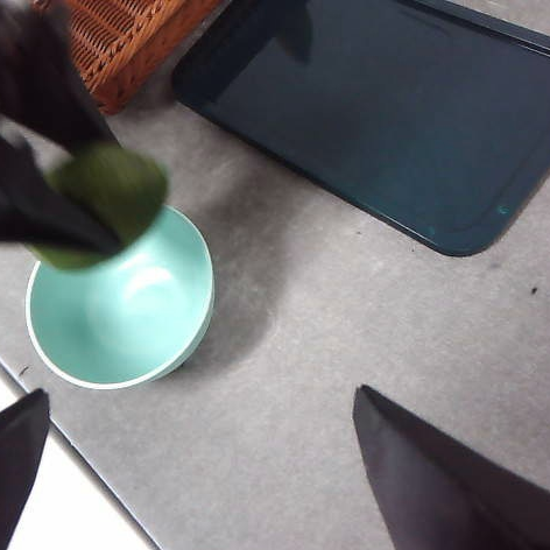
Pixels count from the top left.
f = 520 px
- how far in front of the tool tip is the teal bowl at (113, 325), along the approach
- Approx. 21.9 centimetres.
- Which horizontal and vertical shift centers the end effector on the basket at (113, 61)?
- Left: 6.1 centimetres and up: 8.0 centimetres.
- Looking at the image, is the teal bowl situated on the gripper's left or right?
- Left.
- How much does the wrist need to advance for the fingertips to be even with the basket?
- Approx. 29.0 centimetres.
